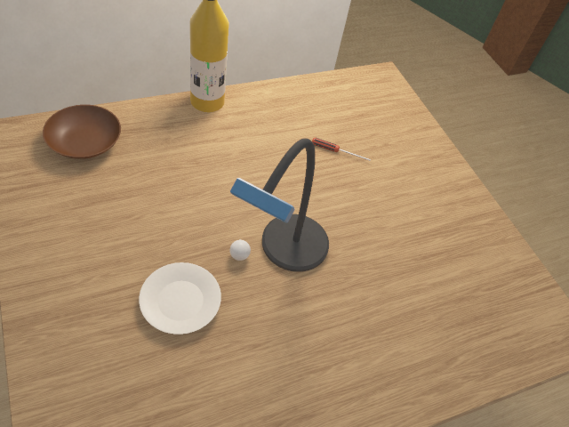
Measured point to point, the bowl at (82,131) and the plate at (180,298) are 51.0 cm apart.
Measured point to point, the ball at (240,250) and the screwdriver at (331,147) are 40.2 cm apart.
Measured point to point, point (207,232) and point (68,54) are 79.4 cm apart.
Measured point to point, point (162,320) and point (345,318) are 35.7 cm apart.
